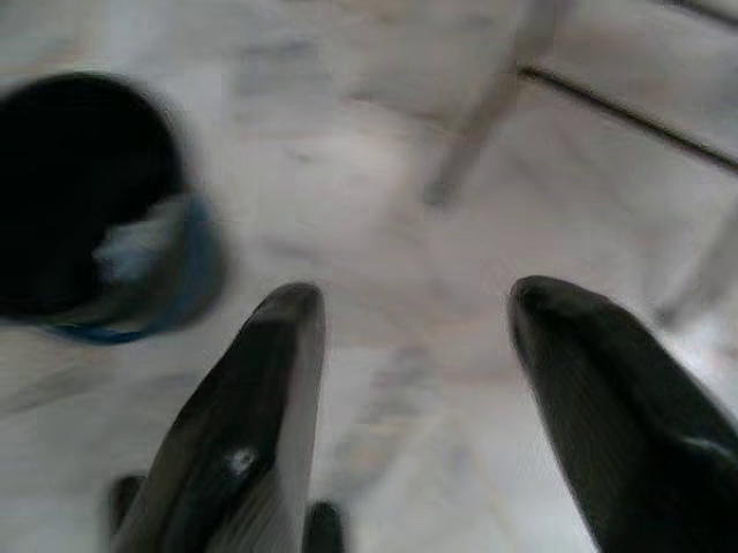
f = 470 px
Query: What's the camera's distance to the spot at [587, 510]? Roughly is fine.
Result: approximately 0.08 m
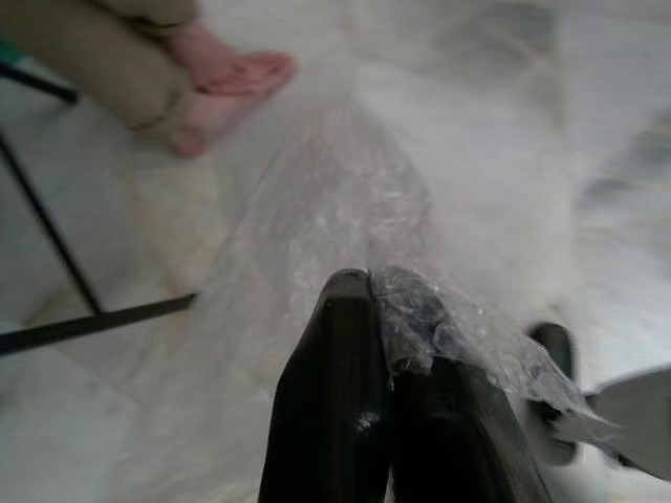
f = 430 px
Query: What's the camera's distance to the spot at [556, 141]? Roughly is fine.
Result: approximately 0.70 m
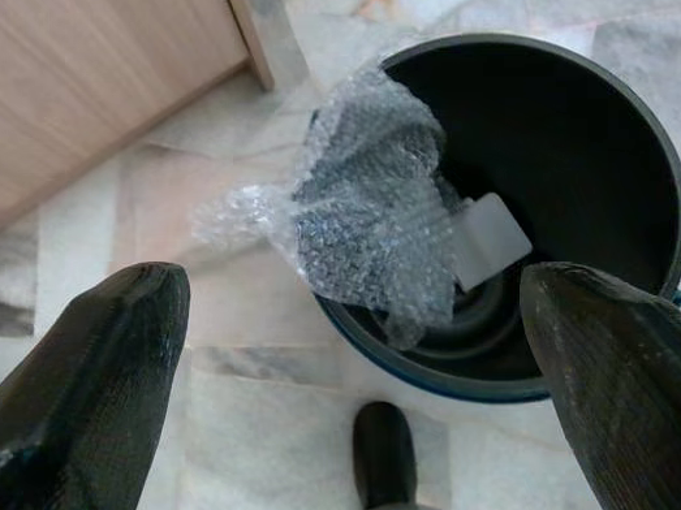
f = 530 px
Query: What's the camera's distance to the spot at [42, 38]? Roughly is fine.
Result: approximately 0.49 m
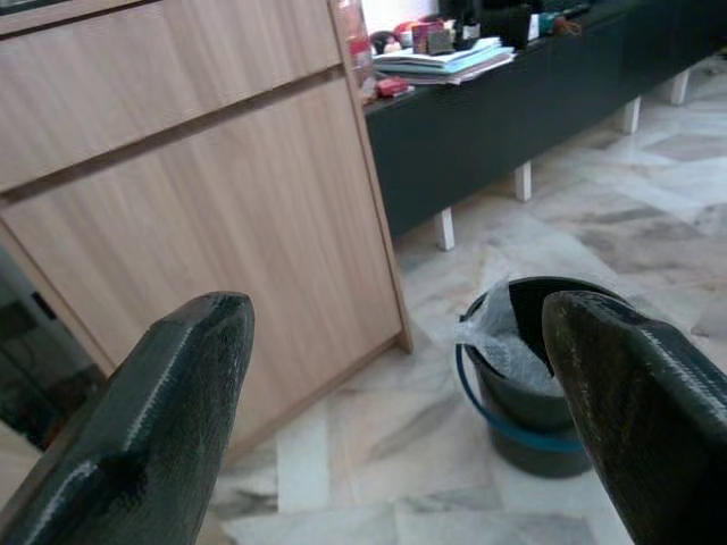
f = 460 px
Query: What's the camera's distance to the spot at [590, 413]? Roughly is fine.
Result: approximately 0.09 m
